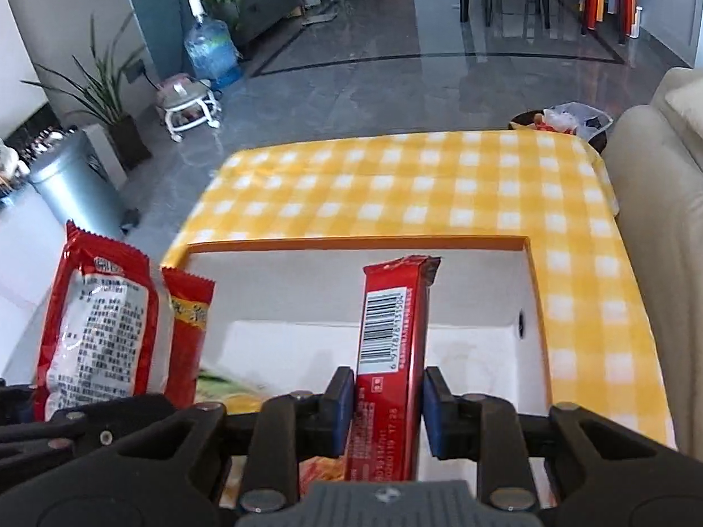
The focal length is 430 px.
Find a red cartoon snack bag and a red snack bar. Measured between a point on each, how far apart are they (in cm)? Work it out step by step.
Red cartoon snack bag: at (126, 323), depth ≈ 14.2 cm
Red snack bar: at (381, 451), depth ≈ 12.1 cm
Offset in the image plane ≈ 10.5 cm
Depth offset = 14.2 - 12.1 = 2.1 cm
Distance = √(offset in the image plane² + depth offset²) = √(10.5² + 2.1²) = 10.7 cm
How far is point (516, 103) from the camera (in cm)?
156.5
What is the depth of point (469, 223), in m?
0.487
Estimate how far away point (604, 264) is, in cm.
41.8
